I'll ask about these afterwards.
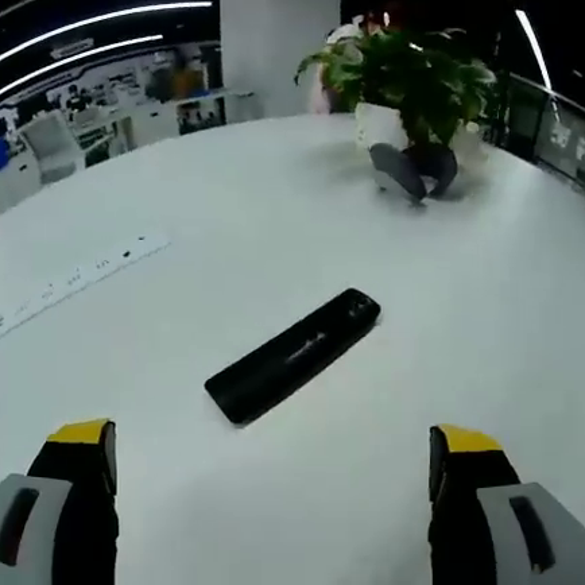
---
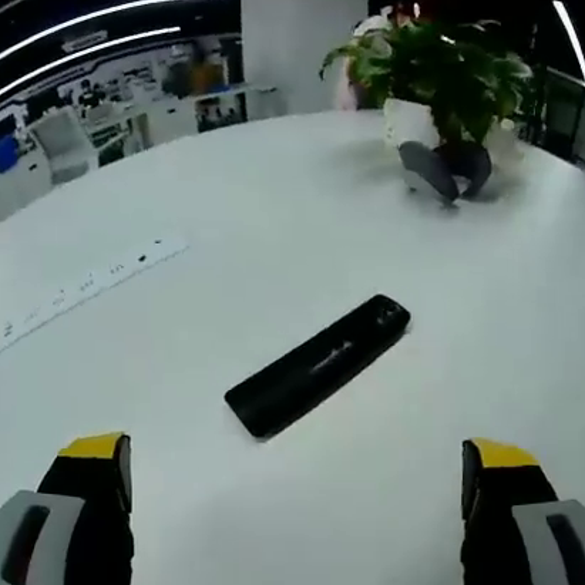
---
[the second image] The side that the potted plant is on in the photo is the right.
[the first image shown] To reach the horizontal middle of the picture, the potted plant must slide left.
